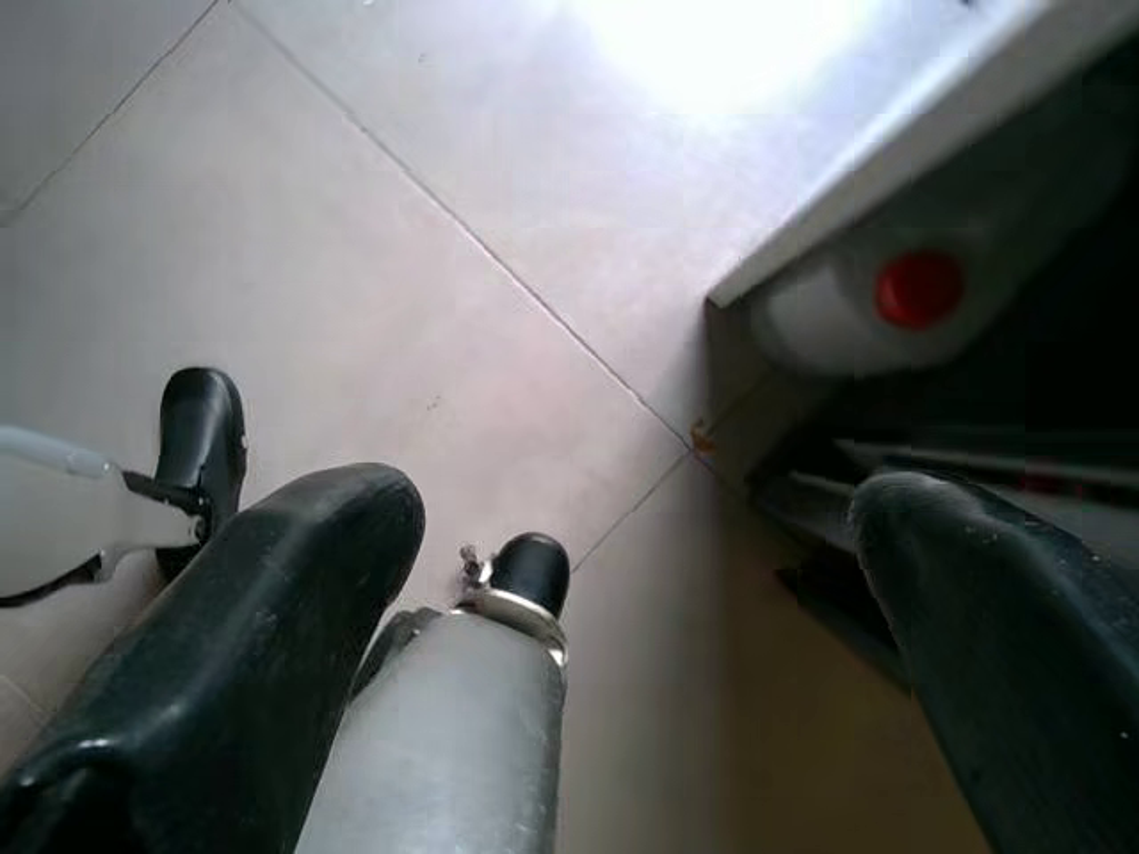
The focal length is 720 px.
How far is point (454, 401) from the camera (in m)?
0.659
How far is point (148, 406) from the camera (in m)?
0.679
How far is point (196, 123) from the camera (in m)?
0.673
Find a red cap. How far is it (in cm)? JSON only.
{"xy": [892, 294], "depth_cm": 39.7}
